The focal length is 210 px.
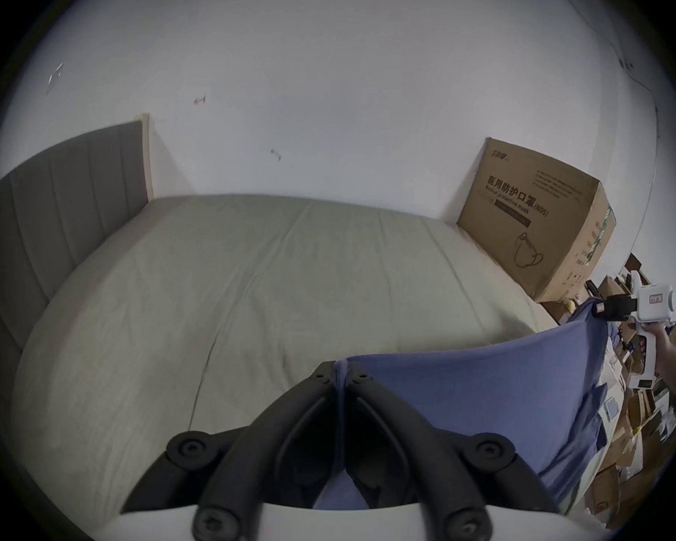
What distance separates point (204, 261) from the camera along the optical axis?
0.408 metres

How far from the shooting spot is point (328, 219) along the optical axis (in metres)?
0.680

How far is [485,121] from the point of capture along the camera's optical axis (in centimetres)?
67.5

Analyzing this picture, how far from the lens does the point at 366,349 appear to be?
31.0 cm

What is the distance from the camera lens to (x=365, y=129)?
70.0 centimetres

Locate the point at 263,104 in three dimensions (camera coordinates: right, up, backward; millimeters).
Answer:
(-275, 607, -587)

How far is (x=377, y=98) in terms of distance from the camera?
62.3 cm

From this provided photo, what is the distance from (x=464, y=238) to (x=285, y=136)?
86.2 cm

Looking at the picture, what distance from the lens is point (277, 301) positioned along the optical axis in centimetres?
36.0

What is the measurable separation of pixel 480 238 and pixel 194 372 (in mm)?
1101

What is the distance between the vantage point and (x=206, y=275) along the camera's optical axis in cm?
37.5

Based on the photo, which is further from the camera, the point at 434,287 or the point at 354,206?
the point at 354,206

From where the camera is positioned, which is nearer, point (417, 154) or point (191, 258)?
point (191, 258)

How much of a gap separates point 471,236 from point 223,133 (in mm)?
1181

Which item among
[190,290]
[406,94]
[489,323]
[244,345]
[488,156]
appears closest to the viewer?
[244,345]

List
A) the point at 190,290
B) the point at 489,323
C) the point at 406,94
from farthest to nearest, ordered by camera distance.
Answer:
the point at 406,94, the point at 489,323, the point at 190,290

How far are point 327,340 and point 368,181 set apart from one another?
0.727 metres

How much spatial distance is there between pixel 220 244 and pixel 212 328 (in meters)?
0.256

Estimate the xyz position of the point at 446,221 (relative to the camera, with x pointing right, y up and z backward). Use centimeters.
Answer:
(57.0, 26.1, -100.4)

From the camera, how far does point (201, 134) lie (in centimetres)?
60.0

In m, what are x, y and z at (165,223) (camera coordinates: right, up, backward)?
(-0.544, 0.149, -0.514)

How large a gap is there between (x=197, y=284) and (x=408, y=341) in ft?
1.327

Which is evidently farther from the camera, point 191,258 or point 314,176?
point 314,176
